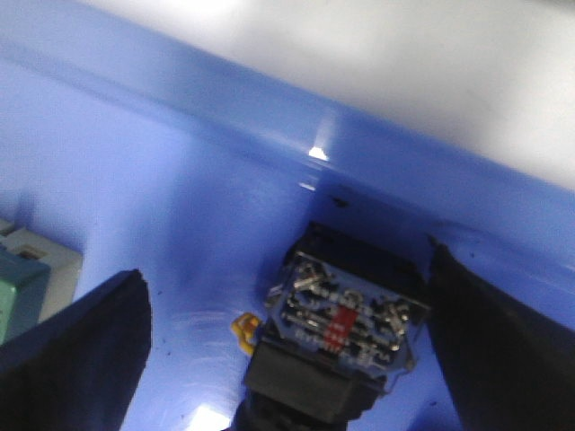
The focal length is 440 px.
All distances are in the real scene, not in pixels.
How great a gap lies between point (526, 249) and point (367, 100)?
5.5 centimetres

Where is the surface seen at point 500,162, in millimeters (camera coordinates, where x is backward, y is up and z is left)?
(-117, 9, -56)

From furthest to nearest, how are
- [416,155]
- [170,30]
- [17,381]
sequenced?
[170,30] > [416,155] > [17,381]

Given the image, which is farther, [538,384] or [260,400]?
[260,400]

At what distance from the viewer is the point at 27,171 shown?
5.50 inches

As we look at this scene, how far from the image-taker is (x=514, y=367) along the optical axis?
0.251ft

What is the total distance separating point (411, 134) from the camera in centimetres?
10.3

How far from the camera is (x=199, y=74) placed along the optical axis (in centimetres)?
10.0

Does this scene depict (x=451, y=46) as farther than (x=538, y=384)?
Yes

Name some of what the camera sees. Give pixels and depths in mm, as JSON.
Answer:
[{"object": "button", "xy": [346, 328], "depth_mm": 101}, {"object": "flat blue tray", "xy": [181, 171], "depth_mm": 131}]

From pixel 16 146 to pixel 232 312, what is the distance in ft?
0.278

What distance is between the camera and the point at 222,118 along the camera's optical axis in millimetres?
106

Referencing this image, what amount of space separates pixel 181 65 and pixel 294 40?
36 millimetres

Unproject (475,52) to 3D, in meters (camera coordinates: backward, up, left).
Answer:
(-0.115, 0.037, -0.049)

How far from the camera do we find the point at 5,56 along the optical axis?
13.4cm

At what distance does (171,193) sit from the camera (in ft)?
0.435

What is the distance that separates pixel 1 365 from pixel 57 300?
0.080 m

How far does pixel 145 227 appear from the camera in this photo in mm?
136
